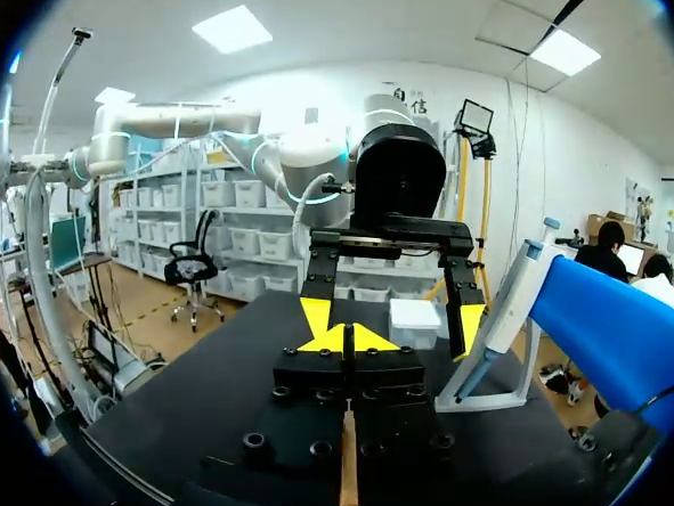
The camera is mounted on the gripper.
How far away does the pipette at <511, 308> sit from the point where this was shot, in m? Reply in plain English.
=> From where the picture was taken, the pipette at <511, 308> is about 0.182 m away.
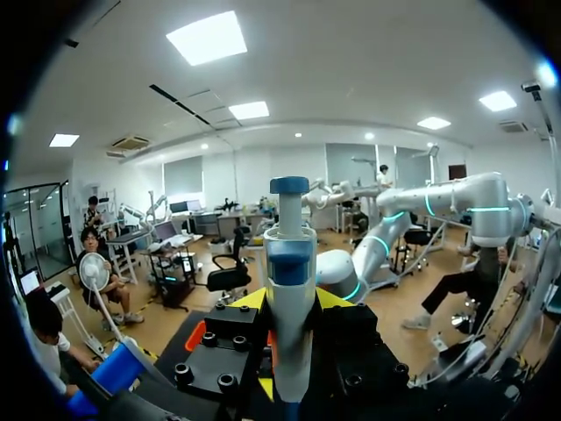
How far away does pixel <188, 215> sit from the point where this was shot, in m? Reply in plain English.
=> From where the picture was taken, pixel <188, 215> is about 4.974 m away.
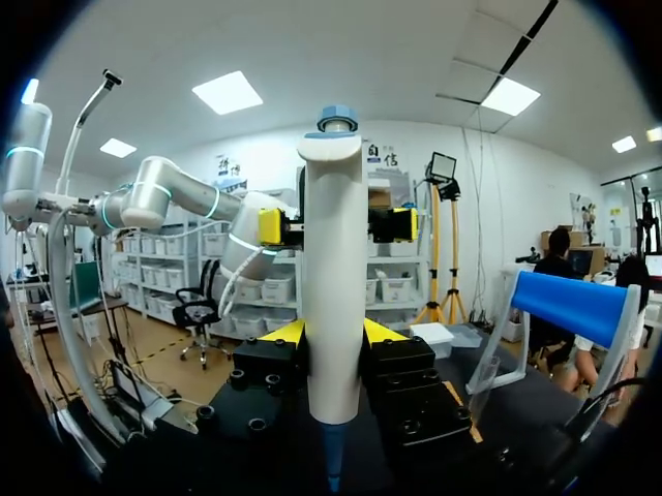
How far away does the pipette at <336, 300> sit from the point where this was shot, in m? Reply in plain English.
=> From where the picture was taken, the pipette at <336, 300> is about 0.081 m away.
